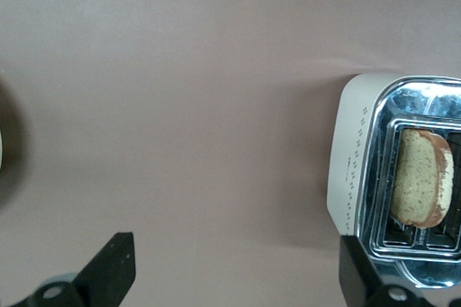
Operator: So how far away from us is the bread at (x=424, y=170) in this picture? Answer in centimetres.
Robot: 36.3 centimetres
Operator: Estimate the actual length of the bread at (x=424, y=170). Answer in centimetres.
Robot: 10.1 centimetres
